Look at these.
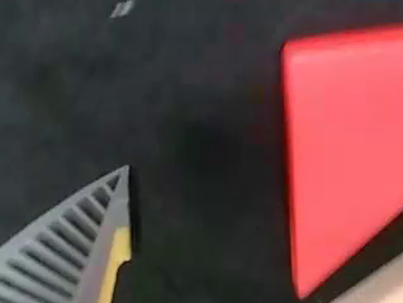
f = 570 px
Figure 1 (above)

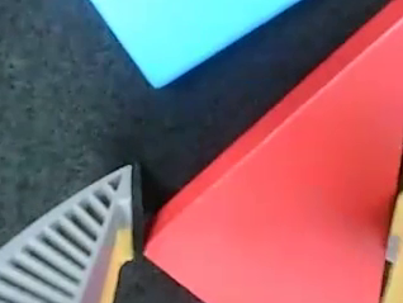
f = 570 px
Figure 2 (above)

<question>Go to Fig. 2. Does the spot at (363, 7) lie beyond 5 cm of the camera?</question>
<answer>Yes.</answer>
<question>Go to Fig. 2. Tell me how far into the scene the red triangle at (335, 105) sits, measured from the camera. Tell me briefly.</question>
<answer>It's 10.0 cm away.</answer>
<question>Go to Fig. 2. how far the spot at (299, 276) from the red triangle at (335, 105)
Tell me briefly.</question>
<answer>Just about 3.6 cm.</answer>
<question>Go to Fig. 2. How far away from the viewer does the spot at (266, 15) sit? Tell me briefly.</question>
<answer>9.3 cm.</answer>
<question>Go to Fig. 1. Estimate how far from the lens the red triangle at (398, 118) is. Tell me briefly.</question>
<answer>The depth is 13.2 cm.</answer>
